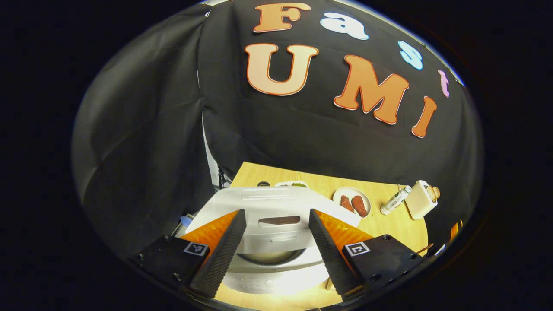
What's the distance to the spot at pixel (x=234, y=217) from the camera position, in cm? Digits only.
12.9
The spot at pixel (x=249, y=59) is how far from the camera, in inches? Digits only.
18.9
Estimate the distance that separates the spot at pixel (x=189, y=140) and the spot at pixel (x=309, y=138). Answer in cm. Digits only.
65.9
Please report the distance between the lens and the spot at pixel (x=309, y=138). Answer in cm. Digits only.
67.3
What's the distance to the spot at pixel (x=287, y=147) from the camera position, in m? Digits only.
0.745
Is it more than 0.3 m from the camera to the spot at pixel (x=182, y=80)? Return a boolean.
True
